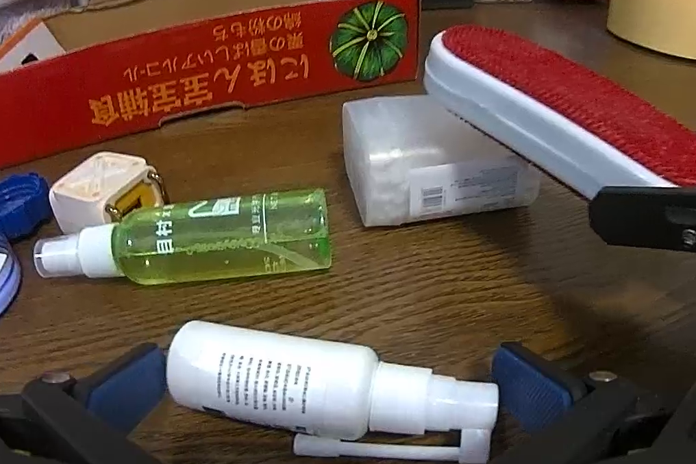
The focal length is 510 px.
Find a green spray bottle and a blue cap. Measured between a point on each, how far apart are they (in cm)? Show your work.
Green spray bottle: at (224, 237), depth ≈ 18.9 cm
Blue cap: at (8, 206), depth ≈ 24.2 cm
Gap across the image ≈ 13.8 cm
Depth gap = 24.2 − 18.9 = 5.3 cm
Straight-line distance = √(gap across the image² + depth gap²) = √(13.8² + 5.3²) = 14.8 cm
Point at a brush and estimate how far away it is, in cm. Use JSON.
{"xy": [573, 93], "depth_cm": 16.0}
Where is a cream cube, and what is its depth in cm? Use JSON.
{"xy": [104, 196], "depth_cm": 20.9}
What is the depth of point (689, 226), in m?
0.115
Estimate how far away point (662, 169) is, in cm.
13.3
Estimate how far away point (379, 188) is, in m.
0.210
